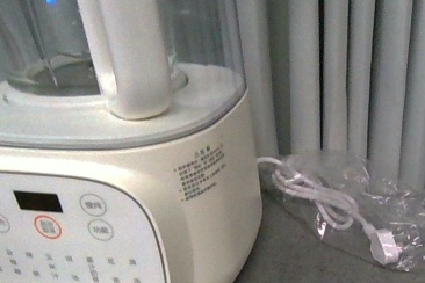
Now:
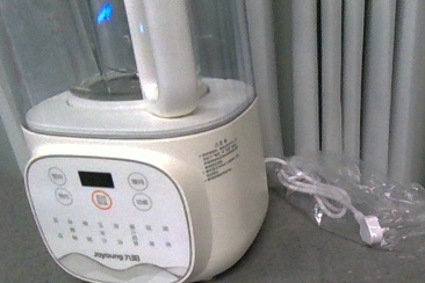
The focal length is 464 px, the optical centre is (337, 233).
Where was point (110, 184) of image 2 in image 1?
[58, 208]
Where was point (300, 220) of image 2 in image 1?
[299, 232]
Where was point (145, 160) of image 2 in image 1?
[102, 178]
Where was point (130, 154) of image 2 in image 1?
[82, 170]
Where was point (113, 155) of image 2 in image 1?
[59, 172]
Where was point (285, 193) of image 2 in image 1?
[281, 198]
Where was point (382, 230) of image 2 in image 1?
[398, 249]
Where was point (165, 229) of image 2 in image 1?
[132, 262]
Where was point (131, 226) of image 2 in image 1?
[89, 259]
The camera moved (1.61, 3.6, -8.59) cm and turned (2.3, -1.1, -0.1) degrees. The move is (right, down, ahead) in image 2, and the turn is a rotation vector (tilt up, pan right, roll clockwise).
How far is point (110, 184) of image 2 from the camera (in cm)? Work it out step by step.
Match in image 1: (58, 208)
Lens distortion: small
Corrected for the turn = (58, 208) rotated by (-2.3, 1.1, 0.1) degrees = (70, 226)
Parallax in y = 226 - 184 = 42 px
Pixels from centre = 226 - 233 = -7 px
Depth = (focal length × move down - pixels from centre × move ahead) / parallax = (464 × 3.6 - (-7) × (-8.59)) / 42 = (1670.4 - 60.13) / 42 = 1610.27 / 42 = 38.3 cm
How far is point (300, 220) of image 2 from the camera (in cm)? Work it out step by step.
Match in image 1: (299, 232)
Lens distortion: small
Corrected for the turn = (299, 232) rotated by (-2.3, 1.1, 0.1) degrees = (308, 251)
Parallax in y = 251 - 220 = 31 px
Pixels from centre = 251 - 233 = 18 px
Depth = (focal length × move down - pixels from centre × move ahead) / parallax = (464 × 3.6 - 18 × (-8.59)) / 31 = (1670.4 - (-154.62)) / 31 = 1825.02 / 31 = 58.9 cm
